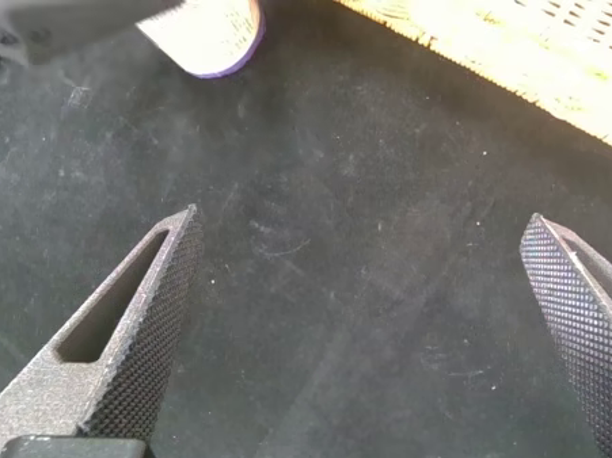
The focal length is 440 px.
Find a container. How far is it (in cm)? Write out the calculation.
Pixel: (217, 34)
Edge pixels: (148, 39), (261, 39)
Size in the image = 261 - 148 = 113 px
Physical size: about 6.6 cm
Distance from the camera = focal length * physical size / size in the image = 440 * 6.6 / 113 = 25.7 cm
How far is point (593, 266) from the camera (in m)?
0.105
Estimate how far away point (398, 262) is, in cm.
25.6
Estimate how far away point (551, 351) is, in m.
0.238
